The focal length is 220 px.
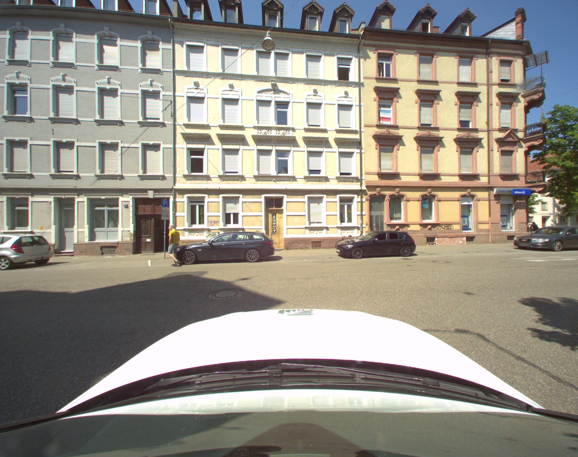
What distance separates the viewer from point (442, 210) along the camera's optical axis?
16842 millimetres

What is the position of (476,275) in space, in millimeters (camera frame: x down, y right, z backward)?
(1421, 5462, -6441)

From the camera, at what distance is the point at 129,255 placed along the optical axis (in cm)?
1410

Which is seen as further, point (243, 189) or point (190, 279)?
point (243, 189)

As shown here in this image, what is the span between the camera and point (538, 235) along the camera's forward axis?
13.0m

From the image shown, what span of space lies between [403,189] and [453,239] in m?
5.52

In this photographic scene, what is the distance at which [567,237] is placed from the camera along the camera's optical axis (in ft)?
41.2

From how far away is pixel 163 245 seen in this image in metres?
18.8

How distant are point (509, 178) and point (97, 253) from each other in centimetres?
3078

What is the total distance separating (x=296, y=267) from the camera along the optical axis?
29.1 ft

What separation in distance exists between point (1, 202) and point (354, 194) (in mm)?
23049

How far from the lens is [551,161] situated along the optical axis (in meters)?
17.8

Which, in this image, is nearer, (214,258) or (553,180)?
(214,258)

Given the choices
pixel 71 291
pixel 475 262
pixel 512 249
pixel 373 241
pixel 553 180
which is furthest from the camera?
pixel 553 180

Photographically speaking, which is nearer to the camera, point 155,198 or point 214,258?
point 214,258

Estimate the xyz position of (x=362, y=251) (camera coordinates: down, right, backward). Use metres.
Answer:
(1.26, 3.63, -11.22)

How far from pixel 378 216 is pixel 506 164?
1155 centimetres

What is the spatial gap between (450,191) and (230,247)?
17025mm

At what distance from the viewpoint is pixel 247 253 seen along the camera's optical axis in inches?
413

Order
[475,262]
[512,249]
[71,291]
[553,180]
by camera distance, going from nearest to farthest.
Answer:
[71,291] < [475,262] < [512,249] < [553,180]

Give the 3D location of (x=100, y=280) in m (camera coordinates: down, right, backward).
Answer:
(1.70, -6.29, -7.05)

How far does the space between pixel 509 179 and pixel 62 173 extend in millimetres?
32645

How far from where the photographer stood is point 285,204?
51.0 feet
